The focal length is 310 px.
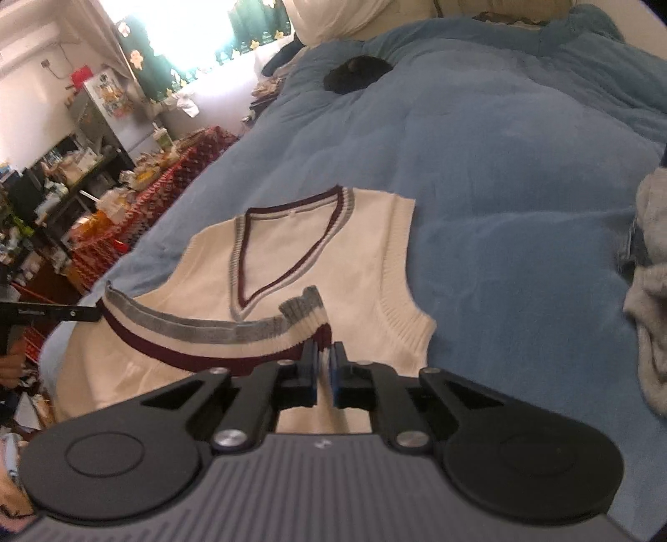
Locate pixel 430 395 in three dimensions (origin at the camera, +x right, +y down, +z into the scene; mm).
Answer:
(28, 32, 79)

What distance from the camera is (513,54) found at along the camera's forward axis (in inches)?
33.16

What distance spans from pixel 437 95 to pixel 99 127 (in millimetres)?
3567

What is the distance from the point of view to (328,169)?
0.501 m

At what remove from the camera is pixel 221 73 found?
2090mm

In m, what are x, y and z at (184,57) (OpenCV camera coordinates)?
(-1.276, -1.942, 2.039)

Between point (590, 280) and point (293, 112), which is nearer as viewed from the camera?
point (590, 280)

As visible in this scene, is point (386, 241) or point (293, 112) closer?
point (386, 241)

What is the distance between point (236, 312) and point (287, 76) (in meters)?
1.550

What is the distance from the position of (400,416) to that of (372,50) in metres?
1.588

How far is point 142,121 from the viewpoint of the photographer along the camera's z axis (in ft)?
8.810

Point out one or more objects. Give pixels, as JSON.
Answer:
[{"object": "thin black bar", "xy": [54, 313]}]

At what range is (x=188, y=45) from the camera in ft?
6.309

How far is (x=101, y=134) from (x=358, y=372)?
3.827 m

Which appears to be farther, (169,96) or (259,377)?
(169,96)

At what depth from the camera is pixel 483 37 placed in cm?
92.7

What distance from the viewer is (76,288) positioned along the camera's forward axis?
2.332m

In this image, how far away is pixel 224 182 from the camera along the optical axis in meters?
0.666
